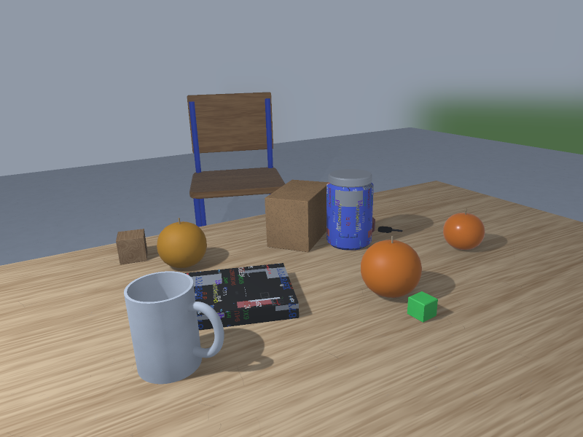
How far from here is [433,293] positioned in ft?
2.06

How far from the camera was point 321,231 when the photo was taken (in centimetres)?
83.2

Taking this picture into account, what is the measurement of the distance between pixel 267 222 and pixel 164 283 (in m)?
0.31

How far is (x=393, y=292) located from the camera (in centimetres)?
59.0

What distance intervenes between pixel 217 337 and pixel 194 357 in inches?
1.84

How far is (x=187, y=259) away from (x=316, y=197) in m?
0.25

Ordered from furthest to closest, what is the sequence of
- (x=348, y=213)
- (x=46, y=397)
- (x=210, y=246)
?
1. (x=210, y=246)
2. (x=348, y=213)
3. (x=46, y=397)

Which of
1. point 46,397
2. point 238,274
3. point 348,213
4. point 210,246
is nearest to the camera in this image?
point 46,397

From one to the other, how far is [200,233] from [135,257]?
0.429 feet

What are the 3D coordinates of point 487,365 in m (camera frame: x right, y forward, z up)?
(0.212, 0.478, -0.160)

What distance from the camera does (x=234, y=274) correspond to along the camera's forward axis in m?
0.65

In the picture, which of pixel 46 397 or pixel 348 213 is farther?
pixel 348 213

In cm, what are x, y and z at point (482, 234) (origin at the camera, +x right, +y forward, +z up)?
(31.9, 73.9, -2.7)

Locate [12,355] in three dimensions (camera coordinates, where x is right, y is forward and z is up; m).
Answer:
(-0.329, 0.520, -0.161)

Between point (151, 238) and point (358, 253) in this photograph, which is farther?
point (151, 238)

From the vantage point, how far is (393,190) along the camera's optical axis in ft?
3.69

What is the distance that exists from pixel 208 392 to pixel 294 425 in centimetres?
9.9

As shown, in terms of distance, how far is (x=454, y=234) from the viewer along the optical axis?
2.438 ft

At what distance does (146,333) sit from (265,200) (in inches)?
14.68

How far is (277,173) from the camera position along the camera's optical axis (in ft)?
7.34

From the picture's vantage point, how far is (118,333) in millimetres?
557

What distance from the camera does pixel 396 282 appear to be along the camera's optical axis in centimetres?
58.1
